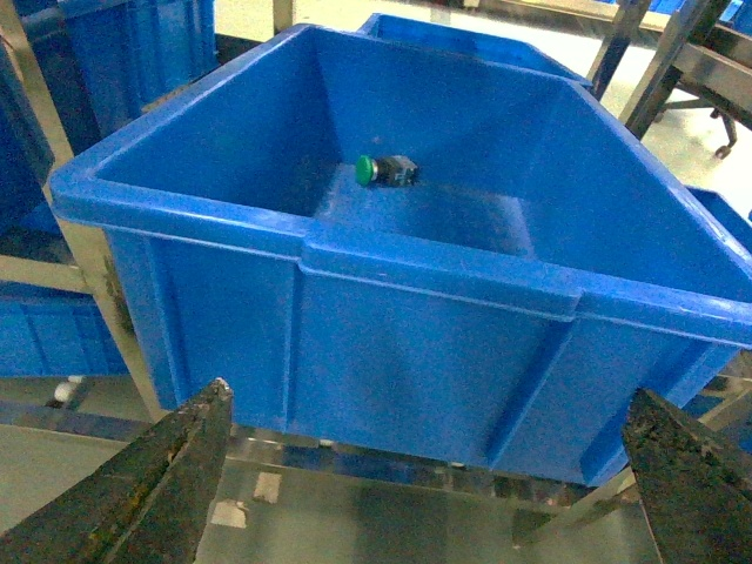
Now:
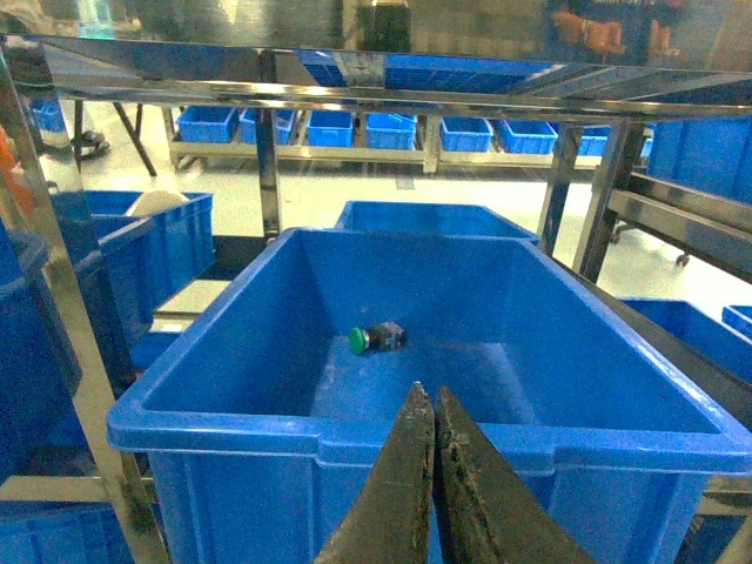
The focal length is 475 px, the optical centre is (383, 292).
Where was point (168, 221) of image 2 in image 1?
[160, 1]
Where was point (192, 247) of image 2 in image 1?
[190, 43]
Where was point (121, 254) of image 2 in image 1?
[94, 22]
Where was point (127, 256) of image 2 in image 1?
[108, 29]
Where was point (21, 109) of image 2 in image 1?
out of view
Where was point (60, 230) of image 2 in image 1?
out of view
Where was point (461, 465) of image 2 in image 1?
on the gripper
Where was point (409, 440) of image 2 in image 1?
on the gripper
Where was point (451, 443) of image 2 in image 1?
on the gripper
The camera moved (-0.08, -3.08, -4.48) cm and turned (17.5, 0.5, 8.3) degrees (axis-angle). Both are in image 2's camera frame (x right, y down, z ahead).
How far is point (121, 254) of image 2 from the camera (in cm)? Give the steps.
Same point in image 1: (94, 22)
Lens distortion: small
With the camera's turn undone = (94, 22) rotated by (-17.5, -0.5, -8.3) degrees = (95, 227)
Shift in y = 227 − 254 = -27 px
Pixels from centre = 227 − 292 = -65 px
Depth = (focal length × move down − pixels from centre × move ahead) / shift = (475 × (-3.08) − (-65) × (-4.48)) / (-27) = (-1463 − 291.2) / (-27) = -1754.2 / (-27) = 65.0 cm
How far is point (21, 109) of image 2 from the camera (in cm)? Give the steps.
Same point in image 1: out of view, so can't triangulate
Estimated depth ≈ 29.3 cm
